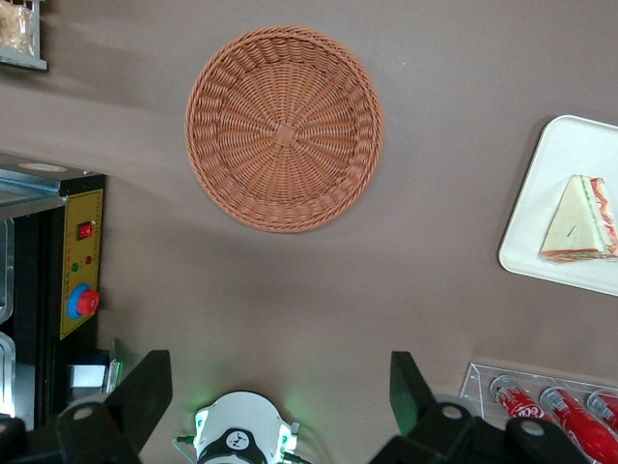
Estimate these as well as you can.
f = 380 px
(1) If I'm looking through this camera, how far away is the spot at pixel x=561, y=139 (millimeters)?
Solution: It's 597 millimeters away.
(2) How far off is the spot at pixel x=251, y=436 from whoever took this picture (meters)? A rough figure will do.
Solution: Roughly 0.62 meters.
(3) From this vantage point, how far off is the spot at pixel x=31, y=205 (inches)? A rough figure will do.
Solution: Roughly 18 inches from the viewpoint.
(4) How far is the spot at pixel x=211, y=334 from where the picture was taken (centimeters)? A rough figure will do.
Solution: I'd say 69 centimeters.
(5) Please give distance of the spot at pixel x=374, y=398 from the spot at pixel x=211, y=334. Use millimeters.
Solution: It's about 333 millimeters.
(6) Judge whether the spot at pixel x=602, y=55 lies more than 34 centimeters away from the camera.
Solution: yes
